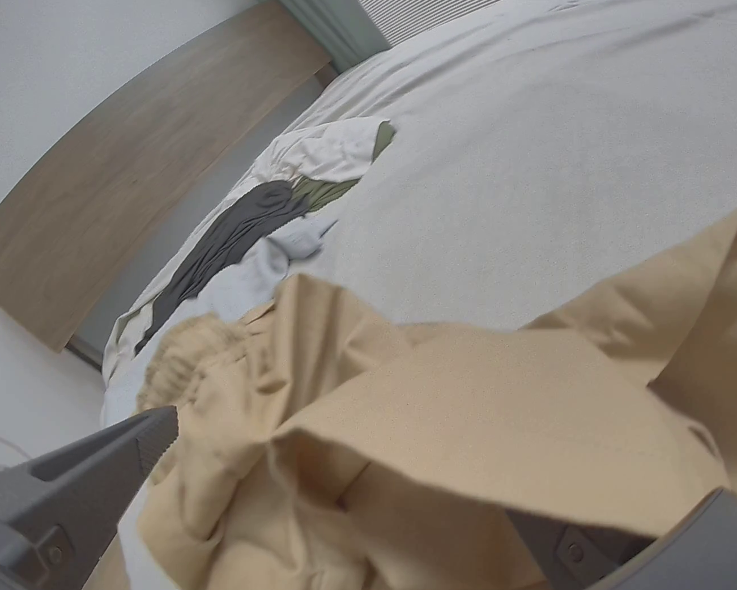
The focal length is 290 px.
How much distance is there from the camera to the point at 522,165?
0.219m

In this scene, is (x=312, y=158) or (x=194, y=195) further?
(x=194, y=195)

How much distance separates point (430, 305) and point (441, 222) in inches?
3.13

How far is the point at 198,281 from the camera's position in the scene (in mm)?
372

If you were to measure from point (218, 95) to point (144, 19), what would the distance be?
435 mm

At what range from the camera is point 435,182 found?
0.890ft

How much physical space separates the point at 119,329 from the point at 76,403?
41.6 cm

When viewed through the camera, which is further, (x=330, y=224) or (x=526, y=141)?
(x=330, y=224)

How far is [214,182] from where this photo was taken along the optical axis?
0.830 meters

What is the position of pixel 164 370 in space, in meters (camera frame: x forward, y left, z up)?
(0.107, 0.087, -0.035)

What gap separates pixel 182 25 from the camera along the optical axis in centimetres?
65.8

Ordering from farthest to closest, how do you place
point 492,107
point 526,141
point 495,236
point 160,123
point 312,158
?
1. point 160,123
2. point 312,158
3. point 492,107
4. point 526,141
5. point 495,236

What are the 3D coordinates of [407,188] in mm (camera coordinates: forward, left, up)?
(291, -42, 108)

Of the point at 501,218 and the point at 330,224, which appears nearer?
the point at 501,218

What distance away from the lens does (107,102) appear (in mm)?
522

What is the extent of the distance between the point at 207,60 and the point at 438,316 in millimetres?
1106

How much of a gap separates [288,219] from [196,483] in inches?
12.40

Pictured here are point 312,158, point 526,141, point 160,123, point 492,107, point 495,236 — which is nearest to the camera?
point 495,236

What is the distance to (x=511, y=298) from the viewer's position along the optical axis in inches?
6.62

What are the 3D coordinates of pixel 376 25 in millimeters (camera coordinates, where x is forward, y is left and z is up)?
(877, -78, 1031)

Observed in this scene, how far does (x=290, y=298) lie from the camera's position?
0.461 feet

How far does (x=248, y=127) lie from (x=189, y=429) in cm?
103.5

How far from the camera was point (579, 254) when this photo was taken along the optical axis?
0.512 ft
